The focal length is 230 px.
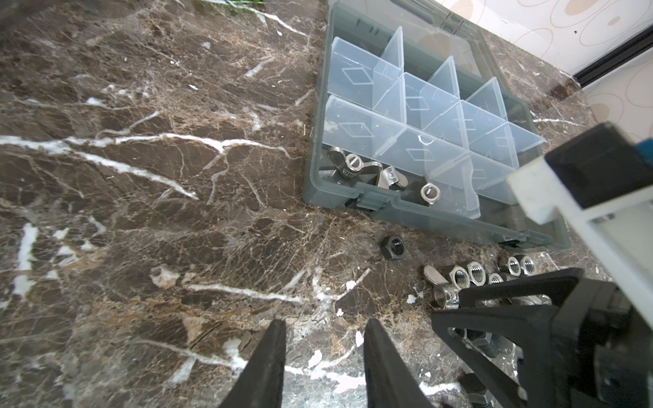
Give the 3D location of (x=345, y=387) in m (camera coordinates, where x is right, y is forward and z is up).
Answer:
(0.016, 0.172, -0.130)

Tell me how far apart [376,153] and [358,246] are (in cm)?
9.1

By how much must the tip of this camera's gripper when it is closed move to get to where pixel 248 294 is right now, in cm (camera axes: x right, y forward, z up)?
(-5.5, 7.4, -1.1)

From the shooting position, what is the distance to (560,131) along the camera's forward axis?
451 millimetres

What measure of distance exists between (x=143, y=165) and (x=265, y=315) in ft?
0.454

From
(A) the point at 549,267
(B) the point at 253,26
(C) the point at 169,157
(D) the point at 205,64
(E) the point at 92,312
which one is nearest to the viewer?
(E) the point at 92,312

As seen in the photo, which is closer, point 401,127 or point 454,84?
point 401,127

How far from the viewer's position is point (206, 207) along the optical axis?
0.579 ft

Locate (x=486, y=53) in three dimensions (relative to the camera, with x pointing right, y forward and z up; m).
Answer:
(0.285, 0.401, 0.245)

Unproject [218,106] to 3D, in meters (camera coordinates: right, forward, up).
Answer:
(-0.095, 0.206, 0.082)

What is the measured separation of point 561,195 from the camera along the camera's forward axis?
114 mm

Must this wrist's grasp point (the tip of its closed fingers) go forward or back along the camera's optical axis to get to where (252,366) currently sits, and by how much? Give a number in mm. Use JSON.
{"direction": "back", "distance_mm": 25}

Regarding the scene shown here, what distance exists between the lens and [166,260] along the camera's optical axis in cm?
15.7

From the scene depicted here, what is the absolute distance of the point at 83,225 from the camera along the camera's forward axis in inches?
5.79

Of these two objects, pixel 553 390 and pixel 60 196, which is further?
pixel 60 196

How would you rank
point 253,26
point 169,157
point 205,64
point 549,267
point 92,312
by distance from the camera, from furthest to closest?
point 549,267
point 253,26
point 205,64
point 169,157
point 92,312

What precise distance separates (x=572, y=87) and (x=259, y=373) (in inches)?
33.53

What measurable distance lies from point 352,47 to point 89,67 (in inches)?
8.37

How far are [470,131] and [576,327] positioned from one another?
0.238 m

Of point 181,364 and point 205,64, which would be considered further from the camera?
point 205,64

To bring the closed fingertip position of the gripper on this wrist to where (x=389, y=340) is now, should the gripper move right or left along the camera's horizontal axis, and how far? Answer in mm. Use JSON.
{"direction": "right", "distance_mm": 23}

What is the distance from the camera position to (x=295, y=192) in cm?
20.7

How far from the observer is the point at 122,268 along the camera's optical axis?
0.147 m

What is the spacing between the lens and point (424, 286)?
0.741ft

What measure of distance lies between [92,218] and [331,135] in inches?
7.26

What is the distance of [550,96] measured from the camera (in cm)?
48.8

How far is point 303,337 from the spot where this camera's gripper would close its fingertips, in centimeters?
9.1
